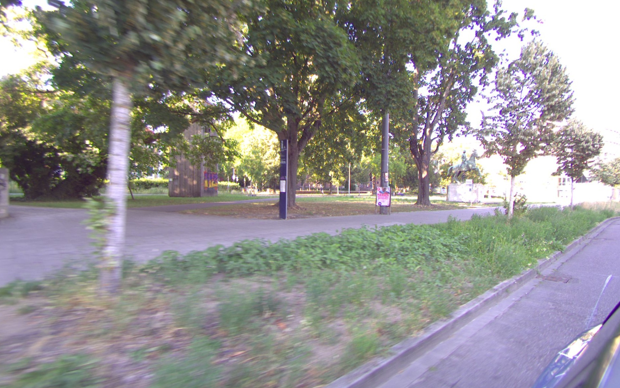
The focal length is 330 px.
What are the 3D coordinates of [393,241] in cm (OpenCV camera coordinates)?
(175, 95, 695)

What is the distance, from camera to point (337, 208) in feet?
58.5

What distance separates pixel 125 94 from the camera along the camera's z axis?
141 inches

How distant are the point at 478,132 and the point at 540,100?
250 centimetres

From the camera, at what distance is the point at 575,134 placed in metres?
22.0

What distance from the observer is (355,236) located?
6.91 meters

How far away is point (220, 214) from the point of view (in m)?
12.6

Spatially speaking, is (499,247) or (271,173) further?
(271,173)

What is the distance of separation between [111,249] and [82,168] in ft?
43.2

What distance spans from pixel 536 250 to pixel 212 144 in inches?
873

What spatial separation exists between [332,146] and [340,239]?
16.5 metres

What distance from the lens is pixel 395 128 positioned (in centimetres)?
2114

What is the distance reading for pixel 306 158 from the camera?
24541 mm

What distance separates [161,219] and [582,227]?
13766mm

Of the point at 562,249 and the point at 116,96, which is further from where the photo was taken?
the point at 562,249

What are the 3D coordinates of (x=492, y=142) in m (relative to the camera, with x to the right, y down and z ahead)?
(7.65, -2.06, 13.87)

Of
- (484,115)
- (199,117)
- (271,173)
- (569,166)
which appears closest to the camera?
(199,117)

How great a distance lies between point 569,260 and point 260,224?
25.8 ft

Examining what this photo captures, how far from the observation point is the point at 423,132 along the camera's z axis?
78.4 ft

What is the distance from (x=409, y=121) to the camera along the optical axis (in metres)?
21.8

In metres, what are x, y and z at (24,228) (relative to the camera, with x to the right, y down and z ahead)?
(-7.16, 0.82, 8.13)

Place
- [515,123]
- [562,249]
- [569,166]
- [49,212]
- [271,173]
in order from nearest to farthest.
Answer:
[562,249], [49,212], [515,123], [569,166], [271,173]
